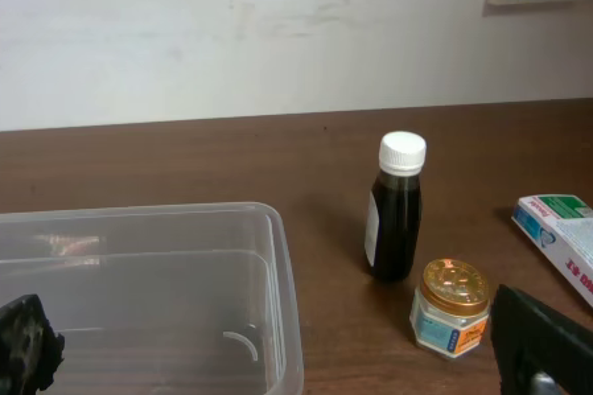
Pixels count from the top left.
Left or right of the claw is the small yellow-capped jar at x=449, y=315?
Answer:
Right
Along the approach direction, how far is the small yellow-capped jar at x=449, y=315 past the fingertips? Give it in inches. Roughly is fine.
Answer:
About 5 inches
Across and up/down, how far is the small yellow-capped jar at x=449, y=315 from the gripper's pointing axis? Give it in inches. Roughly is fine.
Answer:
5 inches to the right, 5 inches down
